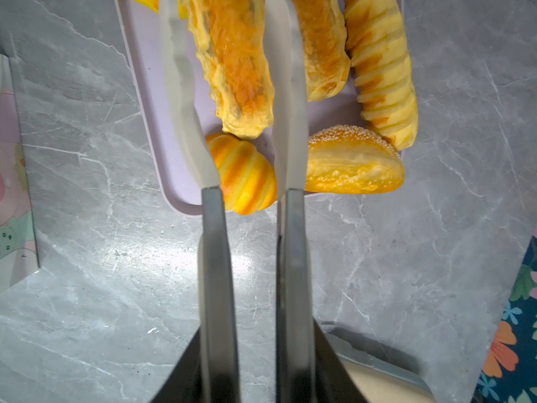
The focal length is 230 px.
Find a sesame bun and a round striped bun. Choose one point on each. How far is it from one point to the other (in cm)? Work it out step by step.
Sesame bun: at (352, 167), depth ~ 19.9 cm
Round striped bun: at (245, 182), depth ~ 20.2 cm
Offset in the image plane ~ 9.5 cm
Depth offset = 20.2 - 19.9 = 0.3 cm
Straight-line distance = sqrt(offset in the image plane**2 + depth offset**2) = sqrt(9.5**2 + 0.3**2) = 9.5 cm
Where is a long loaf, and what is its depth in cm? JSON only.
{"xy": [235, 69], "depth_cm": 18.4}
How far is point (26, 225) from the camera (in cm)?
23.5
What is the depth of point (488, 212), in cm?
29.3
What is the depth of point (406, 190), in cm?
27.6
